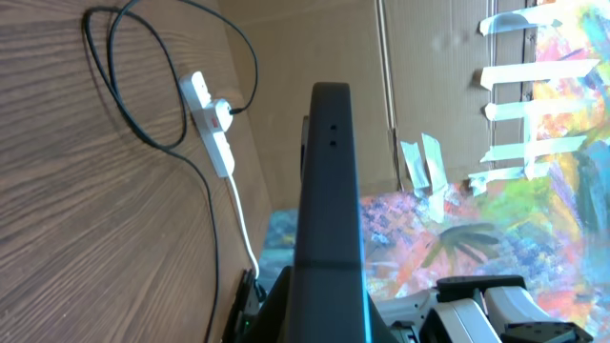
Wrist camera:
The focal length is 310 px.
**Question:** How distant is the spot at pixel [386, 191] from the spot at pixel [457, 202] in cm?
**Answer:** The 3D distance between the spot at pixel [457, 202] and the spot at pixel [386, 191] comes to 25.5 centimetres.

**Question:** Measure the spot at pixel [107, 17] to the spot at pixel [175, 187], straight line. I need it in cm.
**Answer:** The distance from the spot at pixel [107, 17] to the spot at pixel [175, 187] is 22.7 centimetres.

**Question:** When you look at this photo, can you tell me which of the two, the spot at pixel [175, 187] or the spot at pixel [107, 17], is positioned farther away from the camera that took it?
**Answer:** Comparing the spot at pixel [175, 187] with the spot at pixel [107, 17], the object at greater depth is the spot at pixel [175, 187].

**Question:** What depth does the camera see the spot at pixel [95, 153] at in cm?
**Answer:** From where the picture was taken, the spot at pixel [95, 153] is about 30.6 centimetres away.

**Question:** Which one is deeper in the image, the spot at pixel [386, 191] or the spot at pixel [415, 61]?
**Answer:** Comparing how far the spot at pixel [415, 61] and the spot at pixel [386, 191] are from the camera, the farther is the spot at pixel [386, 191].

